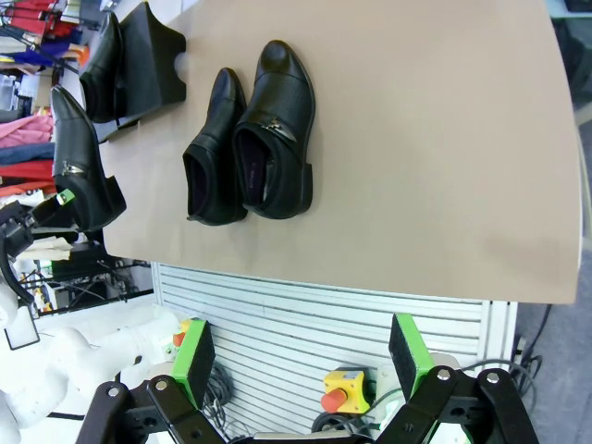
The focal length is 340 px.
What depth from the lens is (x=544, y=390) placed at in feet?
3.083

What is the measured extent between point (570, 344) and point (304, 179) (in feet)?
3.964

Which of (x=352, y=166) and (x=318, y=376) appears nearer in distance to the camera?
(x=352, y=166)

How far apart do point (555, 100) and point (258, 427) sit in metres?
0.984

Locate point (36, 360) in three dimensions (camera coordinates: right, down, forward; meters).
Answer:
(-0.810, 0.413, 0.765)

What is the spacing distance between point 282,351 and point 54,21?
487.4cm

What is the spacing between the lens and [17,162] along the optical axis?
142.5 cm

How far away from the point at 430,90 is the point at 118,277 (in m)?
3.395

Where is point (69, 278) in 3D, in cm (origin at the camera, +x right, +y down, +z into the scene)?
(-202.4, 45.5, 251.9)

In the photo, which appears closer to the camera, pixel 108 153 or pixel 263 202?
pixel 263 202

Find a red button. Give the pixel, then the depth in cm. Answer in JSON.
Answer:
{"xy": [337, 393], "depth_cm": 55.9}

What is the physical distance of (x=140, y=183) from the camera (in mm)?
798

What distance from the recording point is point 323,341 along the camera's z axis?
0.666m

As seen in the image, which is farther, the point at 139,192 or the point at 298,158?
the point at 139,192

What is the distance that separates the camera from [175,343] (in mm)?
849

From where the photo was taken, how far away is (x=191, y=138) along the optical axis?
0.644 metres

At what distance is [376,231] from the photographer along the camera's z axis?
1.408 ft

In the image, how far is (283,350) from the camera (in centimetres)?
73.8
